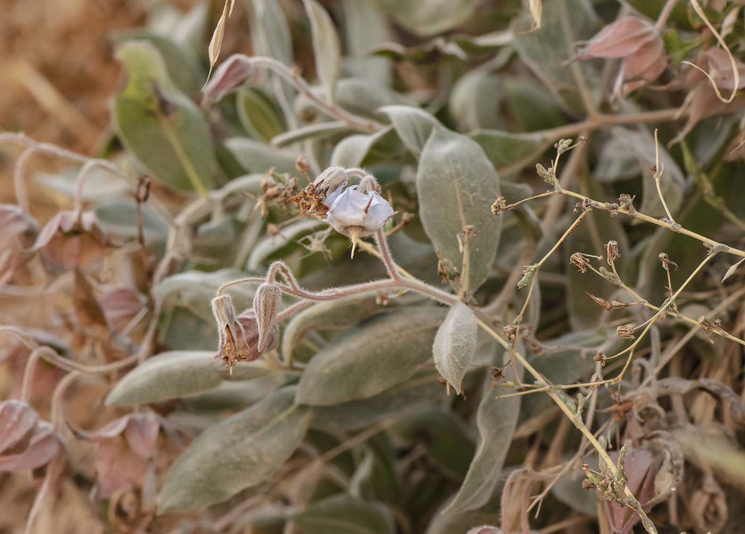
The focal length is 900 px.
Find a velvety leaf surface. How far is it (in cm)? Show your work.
Position in the image: (458, 199)
Edge pixels: (440, 128), (478, 286)
Size in pixels = sqrt((478 - 440)^2 + (286 - 128)^2) = 163 px
Physical size ≈ 4.8 cm
Depth = focal length * physical size / size in pixels = 900 * 4.8 / 163 = 26.5 cm
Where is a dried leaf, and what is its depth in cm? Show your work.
Position in the image: (455, 344)
Edge pixels: (455, 392), (462, 302)
Size in pixels = sqrt((462 - 455)^2 + (392 - 302)^2) = 90 px
Physical size ≈ 2.3 cm
Depth = focal length * physical size / size in pixels = 900 * 2.3 / 90 = 23.0 cm
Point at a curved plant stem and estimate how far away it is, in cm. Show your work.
Position in the image: (314, 97)
Edge pixels: (248, 58), (373, 132)
Size in pixels = sqrt((373 - 248)^2 + (132 - 58)^2) = 145 px
Physical size ≈ 4.8 cm
Depth = focal length * physical size / size in pixels = 900 * 4.8 / 145 = 29.8 cm
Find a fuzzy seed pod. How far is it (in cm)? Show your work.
Position in the image: (266, 310)
Edge pixels: (262, 350), (269, 284)
Size in pixels = sqrt((269 - 262)^2 + (350 - 284)^2) = 66 px
Physical size ≈ 1.6 cm
Depth = focal length * physical size / size in pixels = 900 * 1.6 / 66 = 21.8 cm
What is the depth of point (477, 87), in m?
0.376
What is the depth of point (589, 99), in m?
0.318
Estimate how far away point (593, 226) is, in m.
0.321
